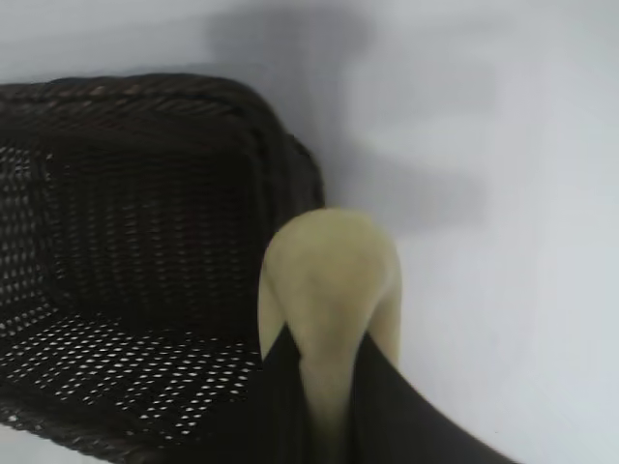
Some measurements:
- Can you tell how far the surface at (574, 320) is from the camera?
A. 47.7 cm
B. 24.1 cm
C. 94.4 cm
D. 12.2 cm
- B. 24.1 cm
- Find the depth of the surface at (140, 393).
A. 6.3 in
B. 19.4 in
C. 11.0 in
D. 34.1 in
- C. 11.0 in
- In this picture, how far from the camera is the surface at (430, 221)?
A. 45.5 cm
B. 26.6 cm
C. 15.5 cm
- B. 26.6 cm
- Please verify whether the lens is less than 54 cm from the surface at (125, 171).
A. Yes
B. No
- A. Yes
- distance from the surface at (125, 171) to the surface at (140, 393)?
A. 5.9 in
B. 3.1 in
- A. 5.9 in
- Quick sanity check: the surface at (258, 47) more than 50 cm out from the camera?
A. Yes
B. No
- B. No
